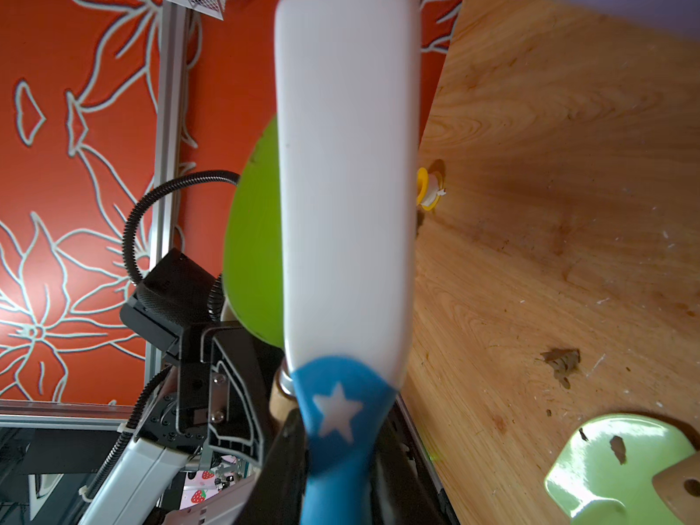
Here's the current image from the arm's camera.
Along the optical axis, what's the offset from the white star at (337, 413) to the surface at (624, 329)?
13.7 cm

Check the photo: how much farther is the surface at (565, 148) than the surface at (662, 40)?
5.6 cm

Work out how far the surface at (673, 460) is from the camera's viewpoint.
17.5 cm

